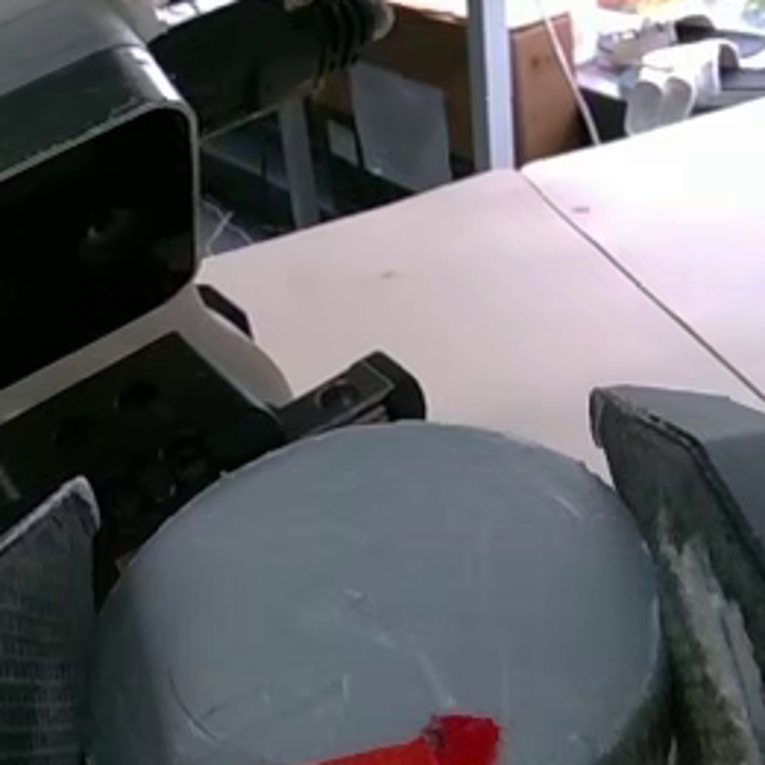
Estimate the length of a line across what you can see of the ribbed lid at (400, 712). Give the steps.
Real span ~ 4.2 cm
Endpoints: (90, 751), (668, 679)
Apparent span = sqrt((668 - 90)**2 + (751 - 679)**2) = 582 px
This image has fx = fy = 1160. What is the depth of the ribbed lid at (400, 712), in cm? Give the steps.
Depth = focal length * real span / apparent span = 1160 * 4.2 / 582 = 8.4 cm
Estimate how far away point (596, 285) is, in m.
0.562
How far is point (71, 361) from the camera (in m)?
0.158
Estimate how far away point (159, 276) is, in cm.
15.2
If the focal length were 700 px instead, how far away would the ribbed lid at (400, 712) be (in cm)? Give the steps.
Depth = focal length * real span / apparent span = 700 * 4.2 / 582 = 5.1 cm
